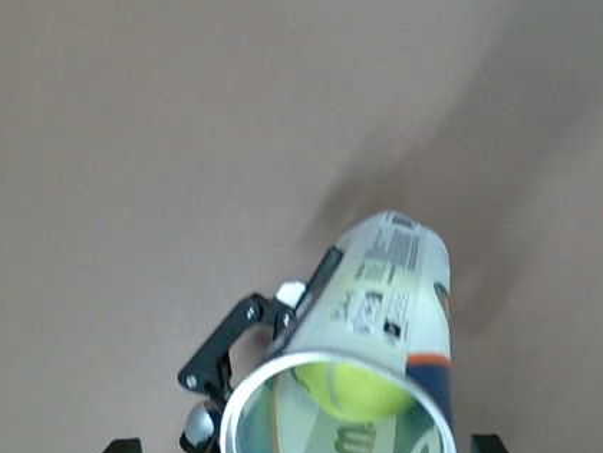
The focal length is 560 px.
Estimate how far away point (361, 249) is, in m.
0.276
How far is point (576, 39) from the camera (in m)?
0.337
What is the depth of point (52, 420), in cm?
49.1
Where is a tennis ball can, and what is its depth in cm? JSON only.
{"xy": [339, 449], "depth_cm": 22.4}
